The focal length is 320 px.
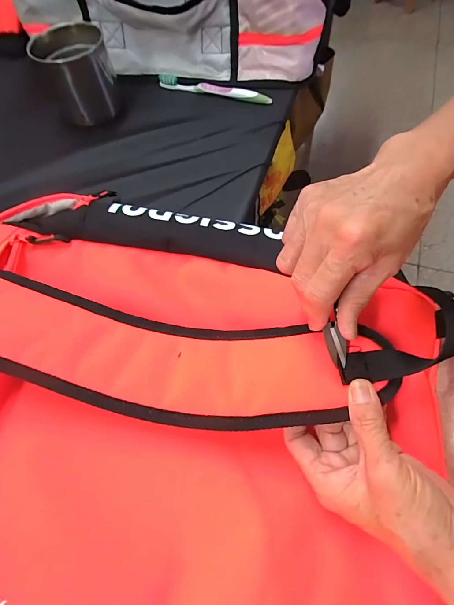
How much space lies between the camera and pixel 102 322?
27.4 cm

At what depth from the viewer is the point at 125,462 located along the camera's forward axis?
0.830 ft

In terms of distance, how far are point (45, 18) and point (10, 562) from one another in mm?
705

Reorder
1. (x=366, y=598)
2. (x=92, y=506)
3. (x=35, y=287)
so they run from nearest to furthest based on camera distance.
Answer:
(x=366, y=598)
(x=92, y=506)
(x=35, y=287)

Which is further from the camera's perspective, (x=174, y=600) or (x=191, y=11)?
(x=191, y=11)

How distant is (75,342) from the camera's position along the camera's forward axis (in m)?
0.264

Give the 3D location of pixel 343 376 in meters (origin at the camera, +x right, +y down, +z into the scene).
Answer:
(0.088, 0.056, 0.245)

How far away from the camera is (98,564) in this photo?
0.223m

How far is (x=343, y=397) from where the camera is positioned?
24.2 cm

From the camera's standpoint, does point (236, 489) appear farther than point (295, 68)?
No

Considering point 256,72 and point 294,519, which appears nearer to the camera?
point 294,519

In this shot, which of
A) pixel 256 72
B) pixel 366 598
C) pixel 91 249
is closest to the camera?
pixel 366 598

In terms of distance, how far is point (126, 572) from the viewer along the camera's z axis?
22.2 centimetres

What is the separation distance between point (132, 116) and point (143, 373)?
422 mm

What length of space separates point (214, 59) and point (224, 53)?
1.8 centimetres

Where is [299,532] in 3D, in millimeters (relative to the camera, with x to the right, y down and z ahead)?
(51, 164, 231)

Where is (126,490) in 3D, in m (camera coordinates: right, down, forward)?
(-0.076, 0.142, 0.246)

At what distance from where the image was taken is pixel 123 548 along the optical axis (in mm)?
229

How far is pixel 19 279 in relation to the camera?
11.24 inches

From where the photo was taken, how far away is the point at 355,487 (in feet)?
0.712

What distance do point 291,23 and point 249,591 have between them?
63.2cm

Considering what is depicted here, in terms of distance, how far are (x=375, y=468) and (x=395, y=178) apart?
0.609ft

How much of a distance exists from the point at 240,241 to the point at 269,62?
0.340 m
